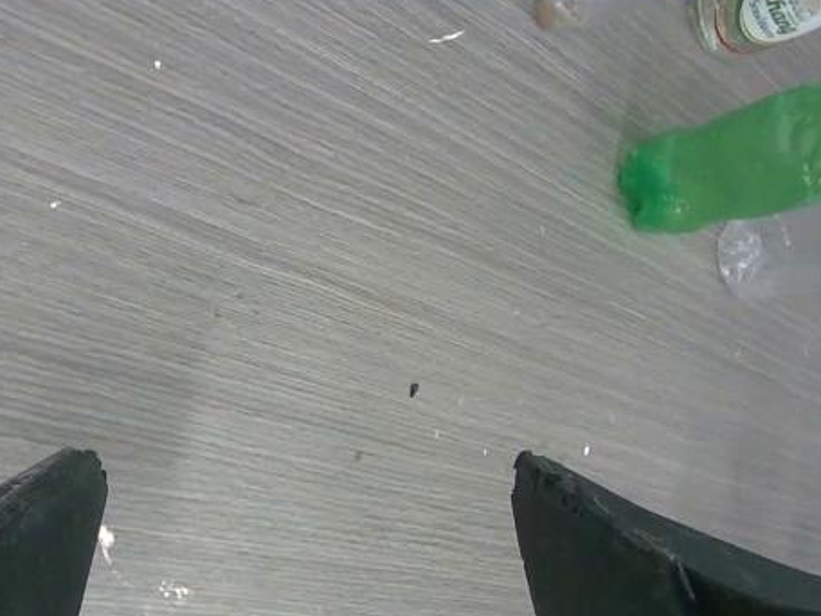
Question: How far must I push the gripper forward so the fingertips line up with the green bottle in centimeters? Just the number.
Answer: 22.4

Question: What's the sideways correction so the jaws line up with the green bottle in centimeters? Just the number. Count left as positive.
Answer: -24.1

